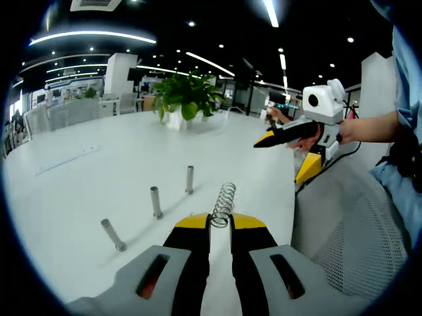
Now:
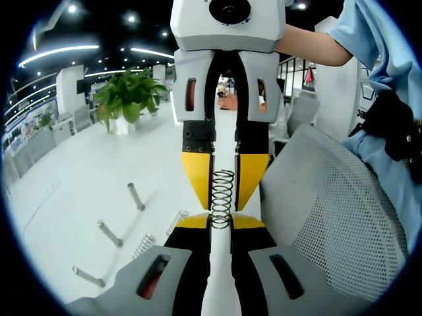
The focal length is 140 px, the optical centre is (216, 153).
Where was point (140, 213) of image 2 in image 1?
[187, 196]
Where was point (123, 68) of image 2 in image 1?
[175, 69]
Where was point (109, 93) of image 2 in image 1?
[170, 86]
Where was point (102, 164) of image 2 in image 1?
[151, 146]
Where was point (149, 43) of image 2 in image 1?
[205, 52]
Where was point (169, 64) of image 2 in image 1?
[220, 76]
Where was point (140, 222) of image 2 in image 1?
[186, 203]
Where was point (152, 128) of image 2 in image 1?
[203, 131]
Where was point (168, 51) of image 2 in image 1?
[222, 64]
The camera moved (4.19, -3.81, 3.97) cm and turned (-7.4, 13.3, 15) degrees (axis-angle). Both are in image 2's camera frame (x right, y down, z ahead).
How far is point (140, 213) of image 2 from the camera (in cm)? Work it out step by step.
Match in image 1: (187, 196)
Lens distortion: too large to triangulate
Depth ≈ 20.7 cm
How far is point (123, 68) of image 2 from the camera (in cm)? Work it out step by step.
Match in image 1: (175, 69)
Lens distortion: too large to triangulate
Depth ≈ 393.8 cm
